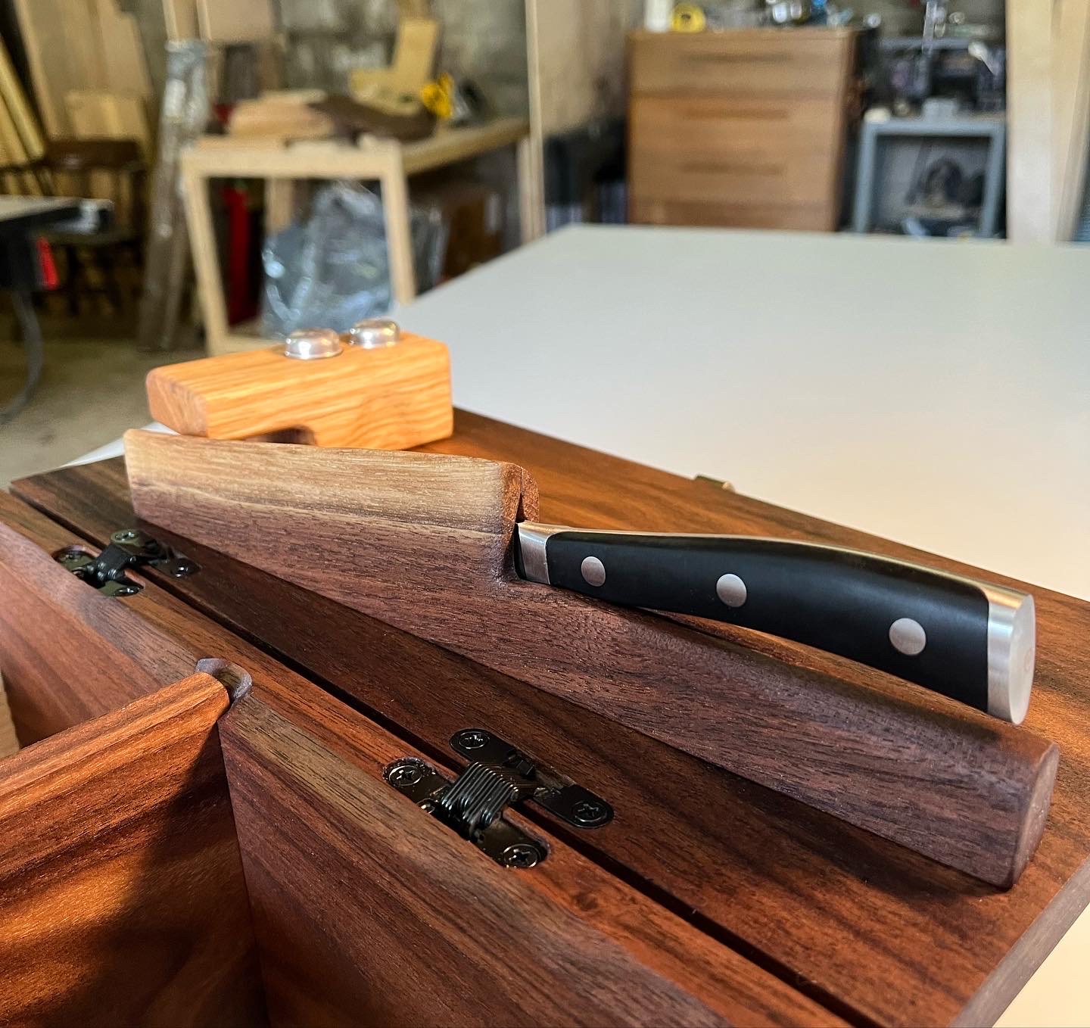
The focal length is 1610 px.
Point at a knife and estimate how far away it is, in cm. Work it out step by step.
Position in the image: (812, 604)
Opposite edges: (520, 539), (1030, 652)
Size in the image = √((1030 − 520)² + (652 − 539)²) = 522 px
Real size ≈ 9.9 cm
Depth = focal length × real size ÷ size in the image = 1610 × 9.9 ÷ 522 = 30.5 cm
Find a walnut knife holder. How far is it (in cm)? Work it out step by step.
Position in the image: (596, 648)
Opposite edges: (126, 438), (1041, 831)
Size in the image = √((1041 − 126)² + (831 − 438)²) = 996 px
Real size ≈ 21.9 cm
Depth = focal length × real size ÷ size in the image = 1610 × 21.9 ÷ 996 = 35.4 cm
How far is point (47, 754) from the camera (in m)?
0.342
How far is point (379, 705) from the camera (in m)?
0.364
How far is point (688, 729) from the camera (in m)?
0.339
